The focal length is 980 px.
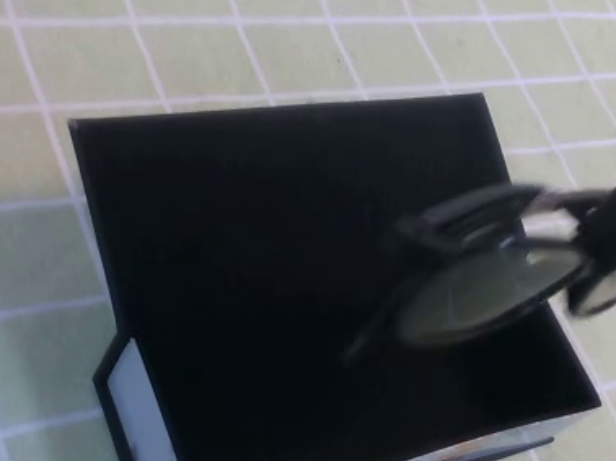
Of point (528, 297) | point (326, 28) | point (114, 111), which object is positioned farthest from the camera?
point (326, 28)

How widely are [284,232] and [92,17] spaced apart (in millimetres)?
145

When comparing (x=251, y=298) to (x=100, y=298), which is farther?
(x=100, y=298)

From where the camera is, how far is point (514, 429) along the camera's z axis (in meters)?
0.32

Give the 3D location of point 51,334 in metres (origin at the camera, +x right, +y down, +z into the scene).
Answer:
(-0.084, 0.034, 0.322)

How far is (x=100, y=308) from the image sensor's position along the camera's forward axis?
334 mm

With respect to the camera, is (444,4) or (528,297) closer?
(528,297)

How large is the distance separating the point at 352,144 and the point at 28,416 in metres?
0.14

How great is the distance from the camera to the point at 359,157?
0.34m

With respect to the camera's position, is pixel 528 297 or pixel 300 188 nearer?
pixel 528 297

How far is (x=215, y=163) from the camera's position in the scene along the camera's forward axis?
0.31 m

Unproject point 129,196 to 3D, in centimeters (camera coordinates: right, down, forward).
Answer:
(-5.4, -1.0, 29.9)

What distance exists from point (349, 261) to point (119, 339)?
0.255 ft

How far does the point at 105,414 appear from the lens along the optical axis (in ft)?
1.03

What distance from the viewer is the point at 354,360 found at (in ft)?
0.99

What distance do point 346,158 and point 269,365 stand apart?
0.269ft

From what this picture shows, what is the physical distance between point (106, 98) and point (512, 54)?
208 millimetres

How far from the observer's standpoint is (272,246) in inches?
12.19

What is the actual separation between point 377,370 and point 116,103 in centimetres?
15.4

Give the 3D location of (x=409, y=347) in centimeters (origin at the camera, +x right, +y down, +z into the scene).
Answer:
(3.3, 3.8, 31.3)

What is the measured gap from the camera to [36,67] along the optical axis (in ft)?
1.24

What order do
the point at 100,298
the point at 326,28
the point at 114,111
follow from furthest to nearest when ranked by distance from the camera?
the point at 326,28 > the point at 114,111 > the point at 100,298

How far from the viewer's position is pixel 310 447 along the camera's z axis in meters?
0.28
